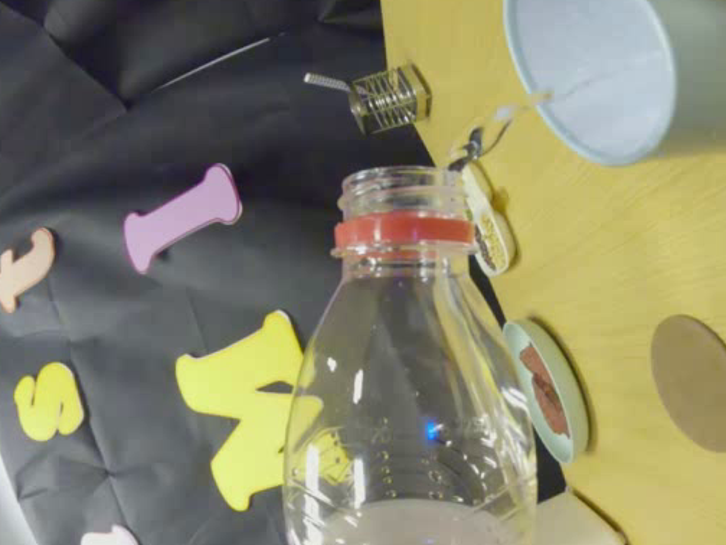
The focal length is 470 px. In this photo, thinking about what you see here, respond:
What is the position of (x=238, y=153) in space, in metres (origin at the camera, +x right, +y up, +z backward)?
(-0.269, 0.307, -0.984)

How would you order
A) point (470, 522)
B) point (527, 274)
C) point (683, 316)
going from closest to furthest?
point (470, 522) < point (683, 316) < point (527, 274)

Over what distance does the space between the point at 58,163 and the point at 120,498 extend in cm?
104.5

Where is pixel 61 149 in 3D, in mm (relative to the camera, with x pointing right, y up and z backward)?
(-832, 451, -1085)

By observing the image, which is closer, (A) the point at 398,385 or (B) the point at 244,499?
(A) the point at 398,385

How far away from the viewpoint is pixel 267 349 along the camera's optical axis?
852mm

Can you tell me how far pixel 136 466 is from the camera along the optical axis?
894mm

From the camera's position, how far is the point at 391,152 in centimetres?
90.1

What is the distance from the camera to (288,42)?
1022mm

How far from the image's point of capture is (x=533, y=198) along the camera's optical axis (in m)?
0.467

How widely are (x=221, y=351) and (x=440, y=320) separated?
0.853 m

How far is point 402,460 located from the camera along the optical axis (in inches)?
3.37

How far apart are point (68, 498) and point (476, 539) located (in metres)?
1.318

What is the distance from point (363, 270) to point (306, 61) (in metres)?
1.079

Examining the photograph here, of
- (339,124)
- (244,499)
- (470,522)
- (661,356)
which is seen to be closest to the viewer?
(470,522)

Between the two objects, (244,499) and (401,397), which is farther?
(244,499)

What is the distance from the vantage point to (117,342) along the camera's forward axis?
3.186 ft

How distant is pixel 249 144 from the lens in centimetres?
98.2

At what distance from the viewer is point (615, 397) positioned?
1.368 feet

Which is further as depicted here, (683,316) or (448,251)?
(683,316)

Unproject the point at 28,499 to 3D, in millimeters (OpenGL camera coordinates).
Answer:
(-1027, -669, -978)

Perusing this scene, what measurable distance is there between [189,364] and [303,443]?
0.884 m

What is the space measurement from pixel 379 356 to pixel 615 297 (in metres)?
0.350
